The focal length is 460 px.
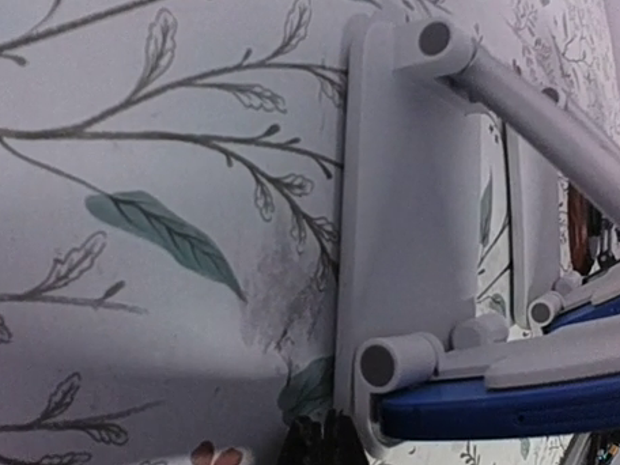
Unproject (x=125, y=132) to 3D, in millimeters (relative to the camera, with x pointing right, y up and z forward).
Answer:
(-30, 16, 70)

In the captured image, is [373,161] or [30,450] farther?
[373,161]

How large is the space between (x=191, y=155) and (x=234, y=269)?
23mm

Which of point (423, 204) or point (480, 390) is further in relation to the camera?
point (423, 204)

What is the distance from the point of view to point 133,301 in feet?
0.236

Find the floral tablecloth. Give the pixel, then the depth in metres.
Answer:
[53, 152], 0.062 metres

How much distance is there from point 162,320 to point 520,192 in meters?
0.165

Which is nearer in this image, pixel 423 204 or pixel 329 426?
pixel 329 426

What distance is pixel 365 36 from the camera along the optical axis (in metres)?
0.103

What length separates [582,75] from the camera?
34.3 cm

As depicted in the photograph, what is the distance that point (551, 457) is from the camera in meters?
0.283

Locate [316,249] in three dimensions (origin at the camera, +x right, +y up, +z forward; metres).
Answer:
(0.001, -0.004, 0.102)

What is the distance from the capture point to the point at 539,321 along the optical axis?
18.2 cm

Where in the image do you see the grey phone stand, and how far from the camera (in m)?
(407, 220), 0.115 m

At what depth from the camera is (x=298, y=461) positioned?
7.6 centimetres

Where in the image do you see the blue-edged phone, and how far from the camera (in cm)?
(570, 404), 6.5 cm

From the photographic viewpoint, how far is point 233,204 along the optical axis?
0.283 feet

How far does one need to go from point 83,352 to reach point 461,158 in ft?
0.390

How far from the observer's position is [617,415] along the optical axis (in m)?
0.060

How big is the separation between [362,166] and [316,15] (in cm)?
3.8
